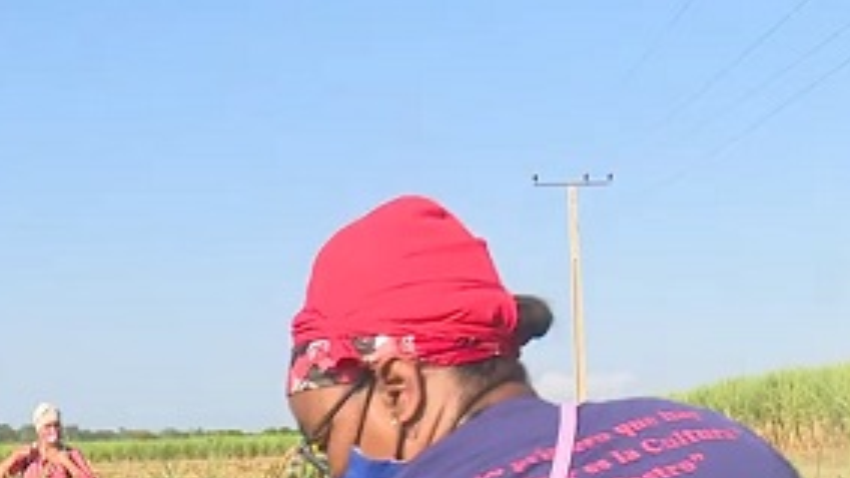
i need the depth for the red head scarf
Options: 2.3 m | 3.6 m
Answer:
2.3 m
Tell me how far it is between the point at (328, 353) and the red head scarf at pixel (400, 296). A rough figure will do.
Answer:
0.1 m
What depth does the camera see the point at (328, 353) at?
Options: 2.3 m | 0.2 m | 1.1 m | 0.5 m
Answer:
2.3 m
How distant is the point at (620, 431) from the point at (479, 329)? A rough figure will do.
Answer:
0.2 m
